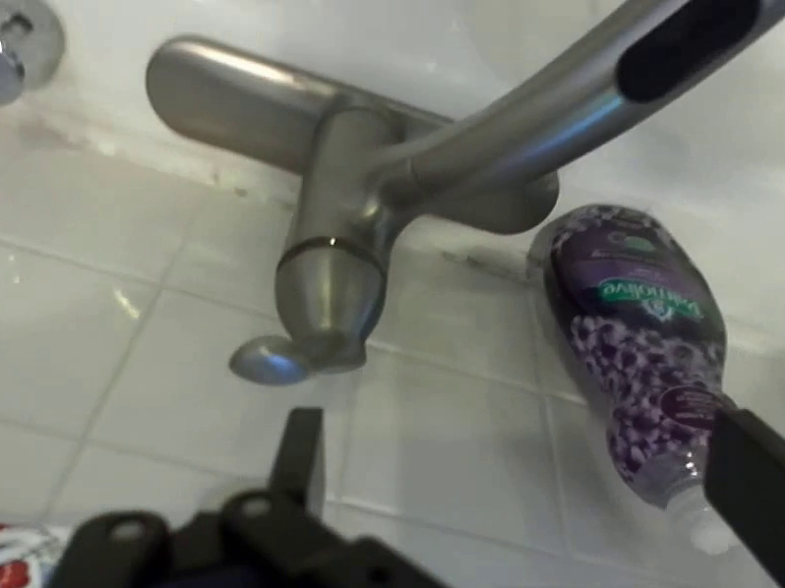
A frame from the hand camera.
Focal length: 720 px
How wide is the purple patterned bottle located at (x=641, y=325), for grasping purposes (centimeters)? Roughly 8.2 centimeters.
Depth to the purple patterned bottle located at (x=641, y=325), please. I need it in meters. Maybe 0.372 meters.
